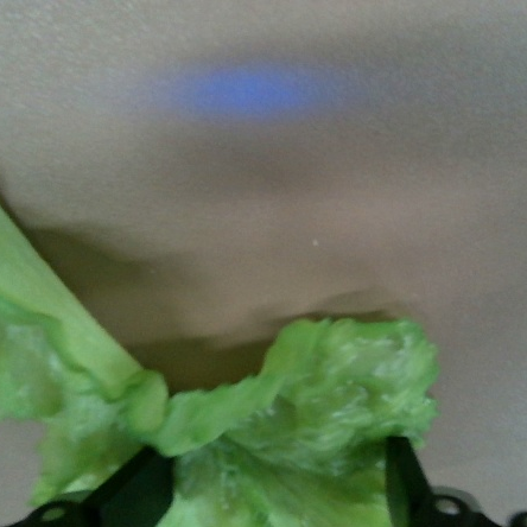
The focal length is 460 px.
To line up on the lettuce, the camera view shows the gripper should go up.
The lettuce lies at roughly 12.7 centimetres from the camera.
